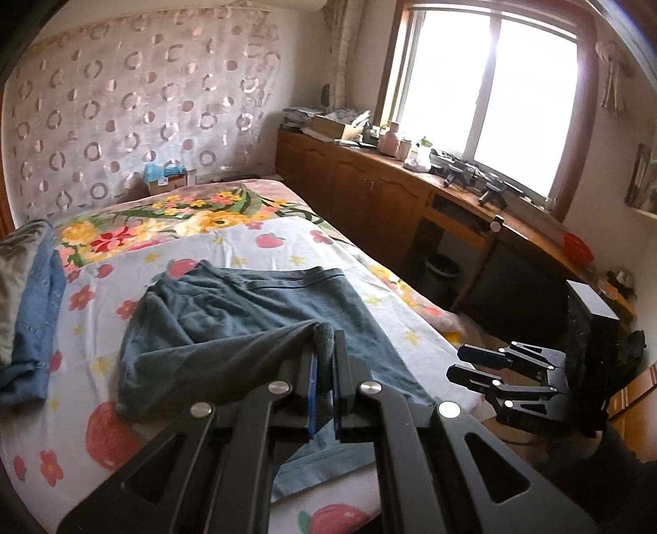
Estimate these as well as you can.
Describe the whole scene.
A bedroom is seen from above a bed covered with a fruit and flower print sheet, with a grey-blue garment spread on it and black gripper jaws reaching in. Wooden cabinets and a cluttered desk run along the wall under a bright window. A patterned curtain hangs on the far side of the bed.

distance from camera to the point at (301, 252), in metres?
0.43 metres

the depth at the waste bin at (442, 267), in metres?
1.52 metres

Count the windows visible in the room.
There is one window.

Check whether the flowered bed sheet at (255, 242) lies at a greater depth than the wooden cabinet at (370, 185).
No

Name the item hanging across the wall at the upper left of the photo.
It is a light curtain patterned with rings and dots.

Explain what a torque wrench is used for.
A torque wrench is used to tighten a bolt or nut to a specific torque.

